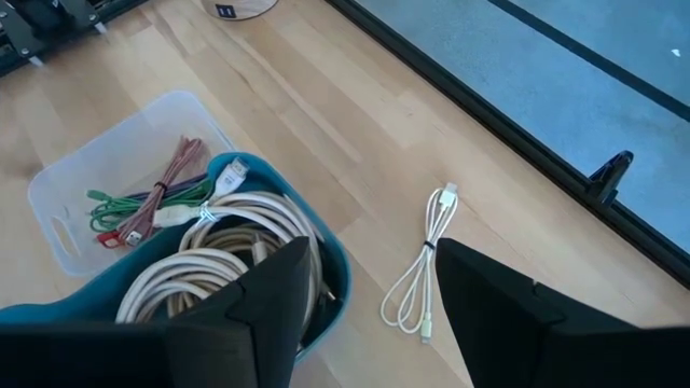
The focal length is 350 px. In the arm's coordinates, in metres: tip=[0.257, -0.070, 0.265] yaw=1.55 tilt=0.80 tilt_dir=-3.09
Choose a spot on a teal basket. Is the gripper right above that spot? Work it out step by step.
Teal basket: at (92, 305)
Spot straight below the gripper: (373, 324)
Offset right in the image: about -0.275 m
Offset up in the image: about 0.013 m
Image right, in the arm's axes = (cos(yaw), sin(yaw)) = (cos(1.55), sin(1.55)) = (0.021, 1.000)
Image up, in the arm's axes = (-sin(yaw), cos(yaw)) = (-1.000, 0.021)
Move = offset right * image right + offset up * image up = -0.275 * (0.021, 1.000) + 0.013 * (-1.000, 0.021) = (-0.019, -0.275) m
New position = tip + move = (0.257, -0.070) + (-0.019, -0.275) = (0.238, -0.345) m
Length of the move = sqrt((-0.019)^2 + (-0.275)^2) = 0.276 m
Lined up (within 0.02 m)? 0.276 >= 0.02, so no
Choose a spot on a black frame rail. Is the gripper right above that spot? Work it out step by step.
Black frame rail: at (590, 189)
Spot straight below the gripper: (373, 324)
Offset right in the image: about 0.248 m
Offset up in the image: about 0.140 m
Image right, in the arm's axes = (cos(yaw), sin(yaw)) = (cos(1.55), sin(1.55)) = (0.021, 1.000)
Image up, in the arm's axes = (-sin(yaw), cos(yaw)) = (-1.000, 0.021)
Move = offset right * image right + offset up * image up = 0.248 * (0.021, 1.000) + 0.140 * (-1.000, 0.021) = (-0.135, 0.251) m
New position = tip + move = (0.257, -0.070) + (-0.135, 0.251) = (0.122, 0.181) m
Length of the move = sqrt((-0.135)^2 + 0.251^2) = 0.285 m
Lined up (within 0.02 m)? 0.285 >= 0.02, so no
